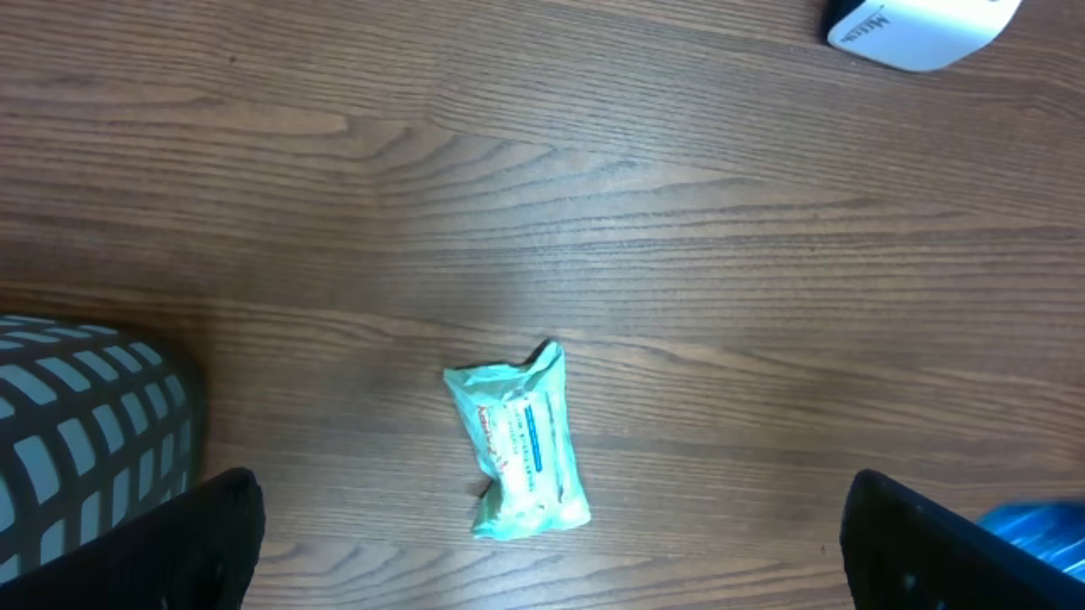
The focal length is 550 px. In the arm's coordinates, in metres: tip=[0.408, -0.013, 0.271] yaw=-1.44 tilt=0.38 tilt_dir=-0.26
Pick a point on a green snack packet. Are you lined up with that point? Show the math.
Green snack packet: at (511, 397)
Going straight down, the gripper lands at: (480, 312)
Error right in the image ≈ 0.019 m
Error up in the image ≈ -0.051 m
Image right, in the arm's axes = (cos(yaw), sin(yaw)) = (cos(-1.44), sin(-1.44)) = (0.130, -0.991)
Image up, in the arm's axes = (-sin(yaw), cos(yaw)) = (0.991, 0.130)
Move = error right · image right + error up · image up = 0.019 · (0.130, -0.991) + (-0.051) · (0.991, 0.130) = (-0.048, -0.025) m
Target = tip + move = (0.408, -0.013) + (-0.048, -0.025) = (0.360, -0.038) m
Length of the move = √((-0.048)² + (-0.025)²) = 0.054 m
Lined up (within 0.02 m)? 0.054 ≥ 0.02, so no
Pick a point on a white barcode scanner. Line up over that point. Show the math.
White barcode scanner: at (912, 34)
Going straight down, the gripper lands at: (480, 312)
Error right in the image ≈ 0.267 m
Error up in the image ≈ 0.181 m
Image right, in the arm's axes = (cos(yaw), sin(yaw)) = (cos(-1.44), sin(-1.44)) = (0.130, -0.991)
Image up, in the arm's axes = (-sin(yaw), cos(yaw)) = (0.991, 0.130)
Move = error right · image right + error up · image up = 0.267 · (0.130, -0.991) + 0.181 · (0.991, 0.130) = (0.214, -0.241) m
Target = tip + move = (0.408, -0.013) + (0.214, -0.241) = (0.622, -0.254) m
Length of the move = √(0.214² + (-0.241)²) = 0.322 m
Lined up to begin with (within 0.02 m)? 0.322 ≥ 0.02, so no
